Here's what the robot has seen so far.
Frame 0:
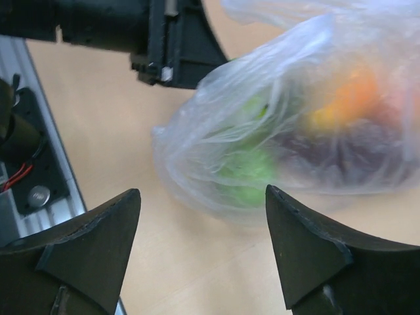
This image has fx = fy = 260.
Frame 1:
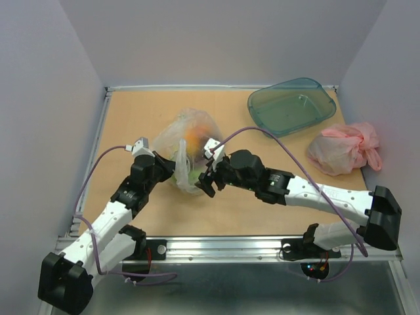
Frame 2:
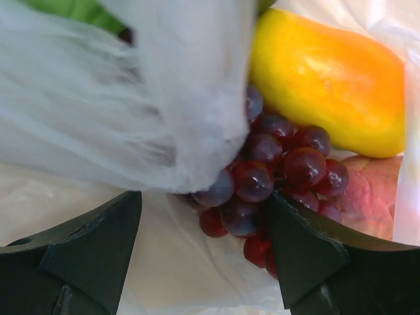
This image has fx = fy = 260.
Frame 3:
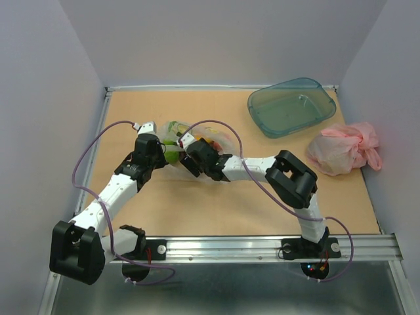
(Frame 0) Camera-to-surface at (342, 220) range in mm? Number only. 337
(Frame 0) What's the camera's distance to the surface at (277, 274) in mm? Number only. 320
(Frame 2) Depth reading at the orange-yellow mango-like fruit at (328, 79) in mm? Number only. 141
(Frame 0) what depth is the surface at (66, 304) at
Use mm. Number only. 75
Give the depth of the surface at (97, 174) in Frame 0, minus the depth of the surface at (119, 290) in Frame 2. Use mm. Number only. 254
